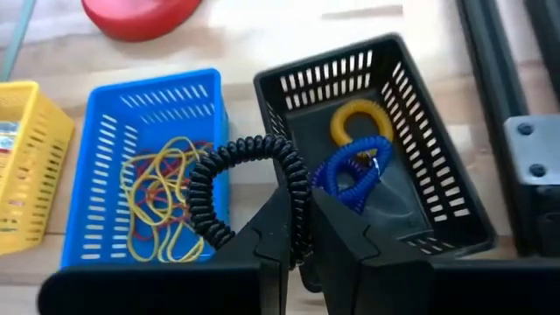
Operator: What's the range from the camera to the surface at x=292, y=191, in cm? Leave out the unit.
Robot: 10.3
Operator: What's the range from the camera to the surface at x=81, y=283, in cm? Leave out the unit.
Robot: 3.4
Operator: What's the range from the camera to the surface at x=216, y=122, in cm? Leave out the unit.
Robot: 20.6
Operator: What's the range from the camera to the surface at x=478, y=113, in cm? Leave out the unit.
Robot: 23.4
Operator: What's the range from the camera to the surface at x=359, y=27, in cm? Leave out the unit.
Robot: 27.9
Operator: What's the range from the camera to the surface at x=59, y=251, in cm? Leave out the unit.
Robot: 26.0
